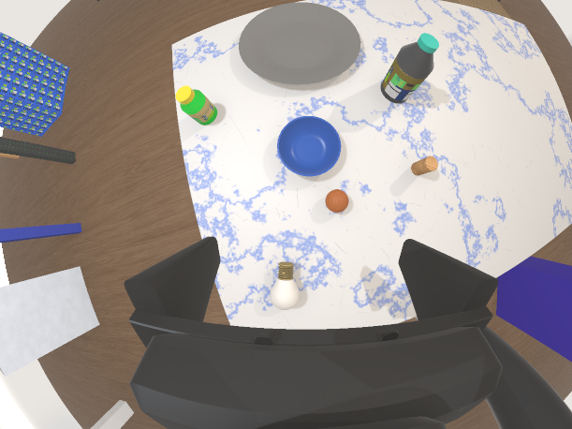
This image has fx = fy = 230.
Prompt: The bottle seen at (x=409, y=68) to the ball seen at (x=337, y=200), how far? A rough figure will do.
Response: 10 inches.

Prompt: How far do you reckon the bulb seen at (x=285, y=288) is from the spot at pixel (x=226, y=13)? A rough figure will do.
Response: 63 inches.

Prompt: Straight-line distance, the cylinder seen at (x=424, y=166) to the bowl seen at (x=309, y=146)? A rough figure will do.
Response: 8 inches.

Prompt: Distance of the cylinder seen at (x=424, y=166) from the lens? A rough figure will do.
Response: 13 inches.

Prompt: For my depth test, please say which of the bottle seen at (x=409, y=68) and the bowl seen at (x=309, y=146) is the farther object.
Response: The bowl.

